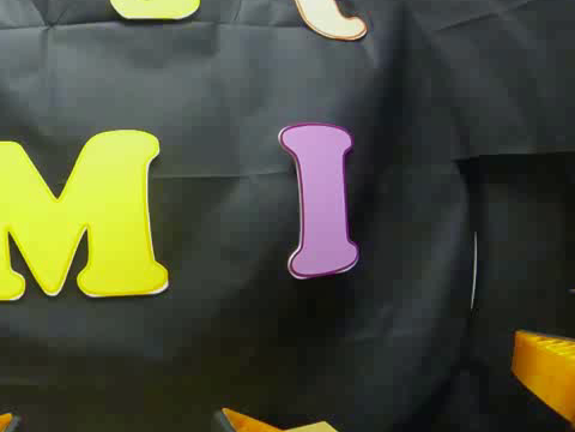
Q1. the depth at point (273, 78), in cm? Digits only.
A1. 70.0

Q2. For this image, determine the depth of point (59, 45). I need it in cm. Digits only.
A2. 52.8

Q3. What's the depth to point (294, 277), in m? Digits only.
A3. 0.658

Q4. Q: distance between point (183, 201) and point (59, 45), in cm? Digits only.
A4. 39.7

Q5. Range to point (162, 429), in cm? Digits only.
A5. 53.4

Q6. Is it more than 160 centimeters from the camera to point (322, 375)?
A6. no

